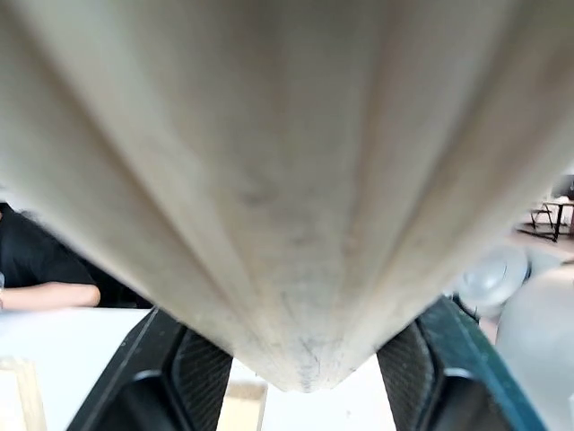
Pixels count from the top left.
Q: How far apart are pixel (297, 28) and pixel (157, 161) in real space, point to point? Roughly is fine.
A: Roughly 1 inch.
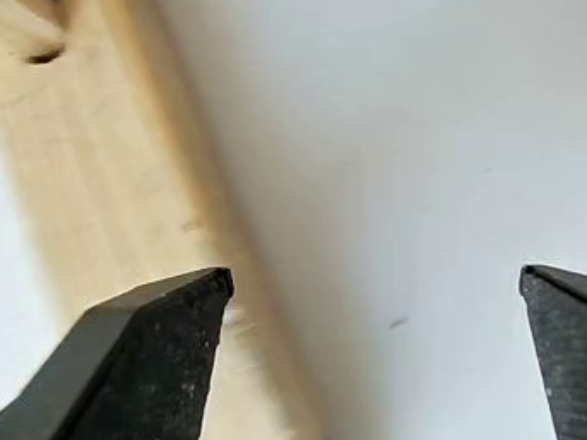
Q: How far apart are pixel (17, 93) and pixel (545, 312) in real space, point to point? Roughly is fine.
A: Roughly 5 inches.
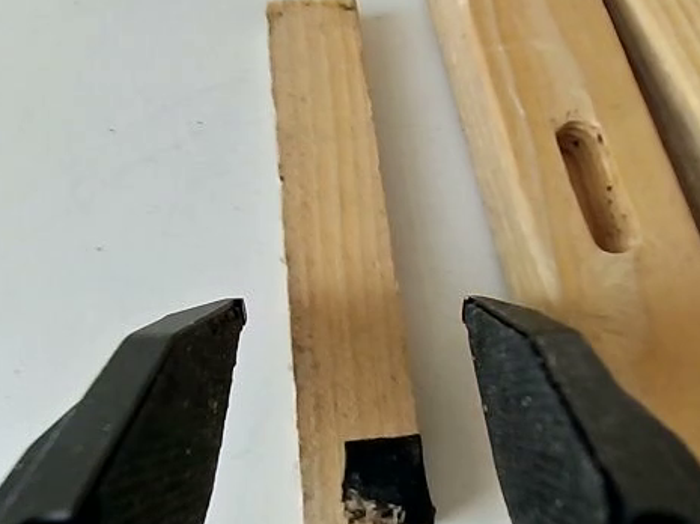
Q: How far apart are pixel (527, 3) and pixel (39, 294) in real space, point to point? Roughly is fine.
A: Roughly 6 inches.
